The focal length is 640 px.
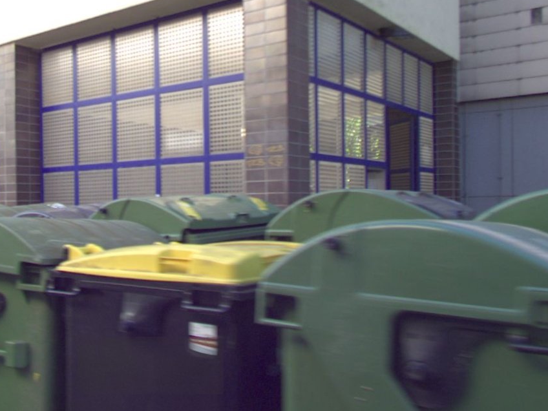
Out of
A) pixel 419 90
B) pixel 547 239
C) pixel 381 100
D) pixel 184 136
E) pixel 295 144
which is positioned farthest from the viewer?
pixel 419 90

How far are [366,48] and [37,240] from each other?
6.87m

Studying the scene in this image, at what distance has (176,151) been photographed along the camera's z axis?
25.7 feet

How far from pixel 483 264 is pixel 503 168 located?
10043mm

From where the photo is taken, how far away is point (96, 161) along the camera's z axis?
8.51 m

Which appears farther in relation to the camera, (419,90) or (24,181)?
(419,90)

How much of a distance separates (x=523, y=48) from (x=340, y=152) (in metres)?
4.63

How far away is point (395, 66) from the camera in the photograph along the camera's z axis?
9.98 m

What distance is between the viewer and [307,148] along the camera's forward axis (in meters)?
6.82

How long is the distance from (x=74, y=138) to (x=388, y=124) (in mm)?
4438

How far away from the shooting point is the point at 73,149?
8717 millimetres

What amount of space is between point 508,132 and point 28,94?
7.69m

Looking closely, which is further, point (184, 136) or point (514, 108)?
point (514, 108)

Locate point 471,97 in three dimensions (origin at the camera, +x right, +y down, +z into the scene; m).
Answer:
(3.16, -1.73, 11.70)

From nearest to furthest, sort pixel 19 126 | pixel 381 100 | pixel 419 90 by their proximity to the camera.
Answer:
pixel 19 126
pixel 381 100
pixel 419 90

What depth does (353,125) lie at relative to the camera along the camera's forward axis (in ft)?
28.2

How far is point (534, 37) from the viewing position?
11227 millimetres

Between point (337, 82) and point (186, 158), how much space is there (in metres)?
2.03

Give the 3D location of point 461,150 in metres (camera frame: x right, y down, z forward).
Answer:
(3.01, -0.88, 11.71)

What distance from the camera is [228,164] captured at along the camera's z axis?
24.5 ft

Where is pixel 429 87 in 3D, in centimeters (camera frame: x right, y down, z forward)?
(245, -188, 1144)

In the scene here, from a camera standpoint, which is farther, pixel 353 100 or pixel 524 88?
pixel 524 88

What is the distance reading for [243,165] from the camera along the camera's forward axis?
7391 millimetres
